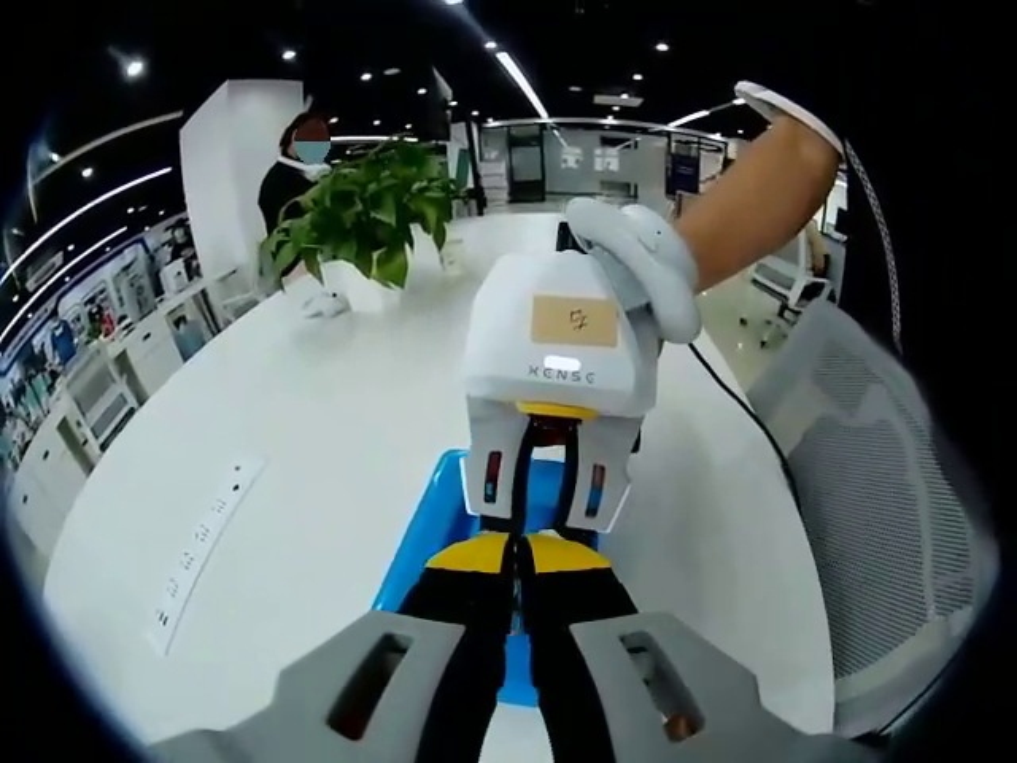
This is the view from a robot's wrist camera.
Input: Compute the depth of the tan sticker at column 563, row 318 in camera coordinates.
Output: Estimated at 10cm.
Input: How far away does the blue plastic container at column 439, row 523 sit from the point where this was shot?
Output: Looks like 23cm.
